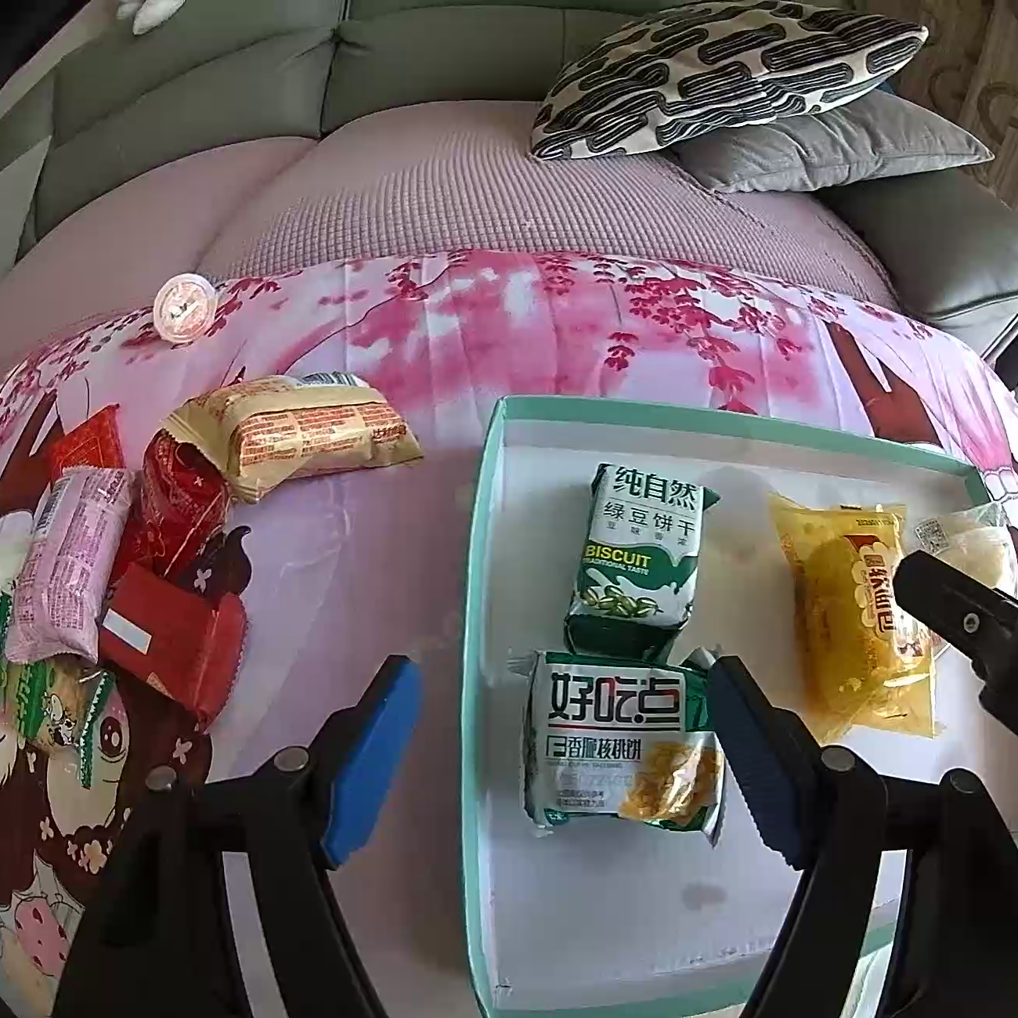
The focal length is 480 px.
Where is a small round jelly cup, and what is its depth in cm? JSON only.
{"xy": [183, 308], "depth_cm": 21.2}
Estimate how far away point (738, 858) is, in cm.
14.1
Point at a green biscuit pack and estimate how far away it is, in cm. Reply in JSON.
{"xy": [645, 561], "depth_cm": 16.2}
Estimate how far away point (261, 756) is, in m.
0.140
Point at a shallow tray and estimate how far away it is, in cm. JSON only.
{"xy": [477, 596], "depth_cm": 15.7}
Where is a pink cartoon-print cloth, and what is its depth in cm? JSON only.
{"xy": [485, 345], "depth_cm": 23.7}
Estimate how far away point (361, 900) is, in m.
0.122
